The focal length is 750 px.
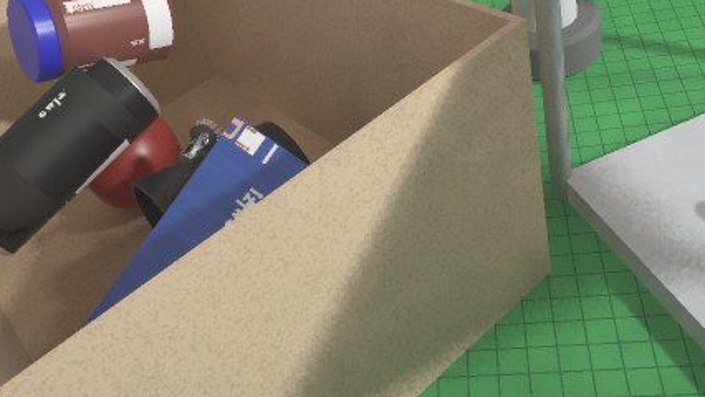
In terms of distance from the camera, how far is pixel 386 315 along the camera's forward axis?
13.88 inches

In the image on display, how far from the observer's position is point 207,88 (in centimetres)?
66.8

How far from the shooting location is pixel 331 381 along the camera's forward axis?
0.347m

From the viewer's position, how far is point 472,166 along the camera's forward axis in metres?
0.347

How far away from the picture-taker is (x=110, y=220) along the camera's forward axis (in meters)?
0.562

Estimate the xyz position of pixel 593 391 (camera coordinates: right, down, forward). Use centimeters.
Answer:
(11.9, 9.5, 38.1)

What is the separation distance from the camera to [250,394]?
315mm

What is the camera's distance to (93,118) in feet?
1.349

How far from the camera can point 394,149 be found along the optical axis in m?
0.307

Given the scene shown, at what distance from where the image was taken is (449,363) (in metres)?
0.408
